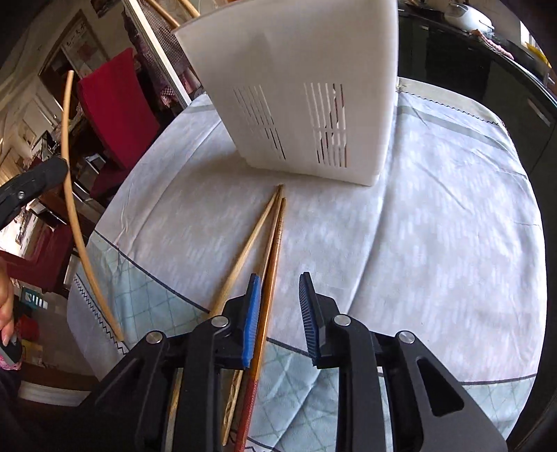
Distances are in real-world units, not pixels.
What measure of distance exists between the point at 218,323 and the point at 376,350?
0.062 meters

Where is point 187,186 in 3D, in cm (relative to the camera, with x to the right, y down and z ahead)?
(-10.5, -5.0, 23.3)

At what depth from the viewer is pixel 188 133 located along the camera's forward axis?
0.302m

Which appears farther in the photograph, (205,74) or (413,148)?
(413,148)

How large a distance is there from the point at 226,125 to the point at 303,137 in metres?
0.069

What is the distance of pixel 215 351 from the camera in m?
0.064

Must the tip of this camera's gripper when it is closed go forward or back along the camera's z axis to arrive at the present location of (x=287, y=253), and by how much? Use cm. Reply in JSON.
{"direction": "forward", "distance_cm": 3.4}

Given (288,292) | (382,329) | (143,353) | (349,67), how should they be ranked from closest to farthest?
(143,353), (349,67), (382,329), (288,292)

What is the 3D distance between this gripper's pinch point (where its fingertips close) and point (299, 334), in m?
0.037

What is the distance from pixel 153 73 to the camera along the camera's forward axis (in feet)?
2.571

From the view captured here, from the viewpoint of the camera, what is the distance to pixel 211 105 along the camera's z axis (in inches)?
13.10

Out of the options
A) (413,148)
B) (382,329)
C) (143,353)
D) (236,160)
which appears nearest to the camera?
(143,353)

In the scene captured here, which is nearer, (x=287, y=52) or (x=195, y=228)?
(x=287, y=52)

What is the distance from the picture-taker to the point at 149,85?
966mm

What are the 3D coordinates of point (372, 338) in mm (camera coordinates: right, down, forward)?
(38, 43, 70)

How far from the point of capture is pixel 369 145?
0.131 m

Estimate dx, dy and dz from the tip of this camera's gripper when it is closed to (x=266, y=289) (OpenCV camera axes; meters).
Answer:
(-0.009, 0.006, 0.021)

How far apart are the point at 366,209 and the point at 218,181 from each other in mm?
152

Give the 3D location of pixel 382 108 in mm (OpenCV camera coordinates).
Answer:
(62, -71, 101)

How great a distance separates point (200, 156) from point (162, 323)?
0.203m

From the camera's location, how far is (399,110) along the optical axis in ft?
0.694

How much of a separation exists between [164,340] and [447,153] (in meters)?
0.277

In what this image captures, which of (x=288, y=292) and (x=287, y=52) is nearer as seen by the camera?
(x=287, y=52)

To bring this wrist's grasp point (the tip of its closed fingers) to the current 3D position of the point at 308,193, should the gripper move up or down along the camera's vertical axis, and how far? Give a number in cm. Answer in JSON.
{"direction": "up", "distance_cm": 6.8}

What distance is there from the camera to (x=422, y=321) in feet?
0.367

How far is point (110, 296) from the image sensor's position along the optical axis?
0.187m

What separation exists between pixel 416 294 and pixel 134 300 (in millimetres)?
253
